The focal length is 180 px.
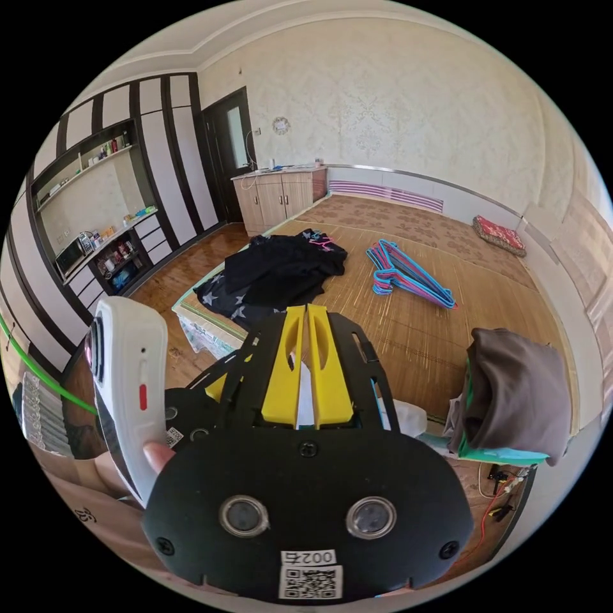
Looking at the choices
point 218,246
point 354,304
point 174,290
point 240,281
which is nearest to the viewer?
point 354,304

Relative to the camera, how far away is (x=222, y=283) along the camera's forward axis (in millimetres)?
887

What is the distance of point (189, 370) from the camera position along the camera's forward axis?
1220mm

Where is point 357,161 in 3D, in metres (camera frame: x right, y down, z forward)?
(0.597, -1.812, 1.707)

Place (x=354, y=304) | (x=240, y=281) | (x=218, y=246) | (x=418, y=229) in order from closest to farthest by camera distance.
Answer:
(x=354, y=304), (x=240, y=281), (x=418, y=229), (x=218, y=246)

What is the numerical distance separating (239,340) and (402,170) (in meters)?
2.383

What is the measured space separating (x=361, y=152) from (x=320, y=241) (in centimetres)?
163.8

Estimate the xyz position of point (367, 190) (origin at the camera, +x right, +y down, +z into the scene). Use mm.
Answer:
(732, -1492, 1898)

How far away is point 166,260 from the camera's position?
8.487 feet

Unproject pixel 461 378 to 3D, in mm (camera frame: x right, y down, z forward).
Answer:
(539, 240, 468)

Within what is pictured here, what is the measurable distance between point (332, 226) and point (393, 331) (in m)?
1.039

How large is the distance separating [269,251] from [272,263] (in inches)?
6.40

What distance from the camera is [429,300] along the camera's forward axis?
0.728 m

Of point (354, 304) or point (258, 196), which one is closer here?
point (354, 304)

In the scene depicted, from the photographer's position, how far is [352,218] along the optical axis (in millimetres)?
1471

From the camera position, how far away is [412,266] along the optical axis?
0.793 meters

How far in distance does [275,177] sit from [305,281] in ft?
6.251

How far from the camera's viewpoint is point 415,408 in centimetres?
39.2

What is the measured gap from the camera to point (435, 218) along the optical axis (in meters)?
1.545

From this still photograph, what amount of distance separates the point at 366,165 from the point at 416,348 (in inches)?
87.50

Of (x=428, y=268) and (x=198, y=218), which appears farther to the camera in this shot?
(x=198, y=218)

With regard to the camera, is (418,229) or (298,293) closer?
(298,293)

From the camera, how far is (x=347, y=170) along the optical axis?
1.845m
